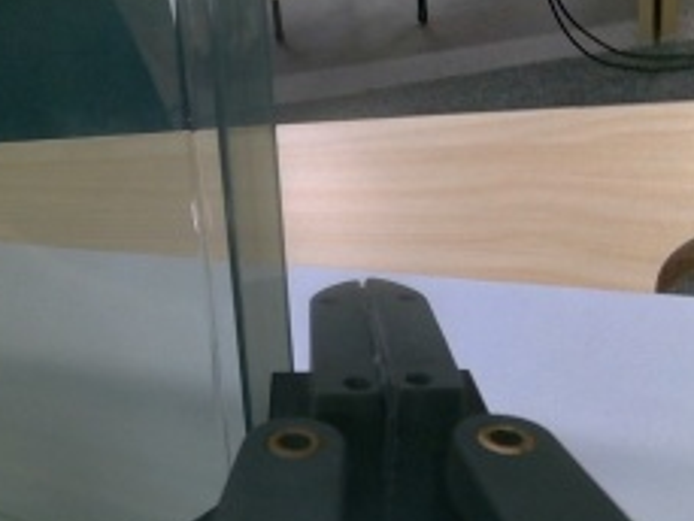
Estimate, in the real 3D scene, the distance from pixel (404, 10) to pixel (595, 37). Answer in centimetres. 52.8 centimetres.
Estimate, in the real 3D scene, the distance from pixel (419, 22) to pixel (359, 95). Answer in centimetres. 27.8 centimetres.
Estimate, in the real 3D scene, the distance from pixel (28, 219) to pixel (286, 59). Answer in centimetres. 175.6 centimetres.
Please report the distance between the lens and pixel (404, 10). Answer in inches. 68.5 inches.
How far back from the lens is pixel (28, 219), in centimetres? 13.9 centimetres.
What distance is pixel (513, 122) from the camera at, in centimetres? 27.5 centimetres.
